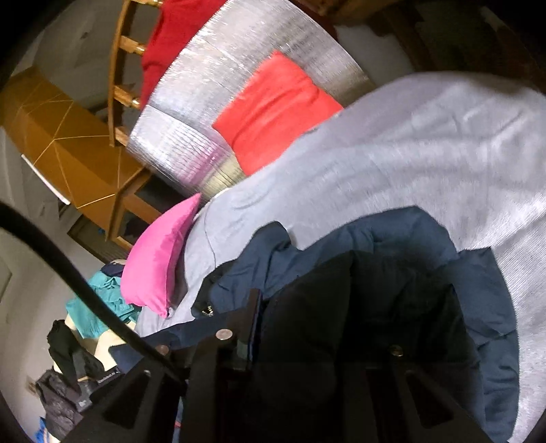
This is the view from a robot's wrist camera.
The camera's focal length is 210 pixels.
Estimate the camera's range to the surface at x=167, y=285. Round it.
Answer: 0.52 m.
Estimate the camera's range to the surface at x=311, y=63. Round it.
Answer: 0.54 m.
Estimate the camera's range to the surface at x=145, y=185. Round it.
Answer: 0.88 m.
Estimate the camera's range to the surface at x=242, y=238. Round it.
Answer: 0.45 m.
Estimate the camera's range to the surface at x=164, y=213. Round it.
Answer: 0.62 m.
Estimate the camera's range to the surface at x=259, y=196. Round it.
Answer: 0.49 m.
